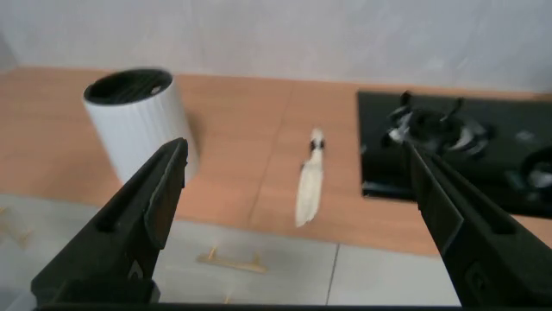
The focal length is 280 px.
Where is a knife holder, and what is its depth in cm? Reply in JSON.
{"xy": [138, 121], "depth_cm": 42.5}
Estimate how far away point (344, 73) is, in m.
0.90
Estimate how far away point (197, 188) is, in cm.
55.5
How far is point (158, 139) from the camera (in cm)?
46.1
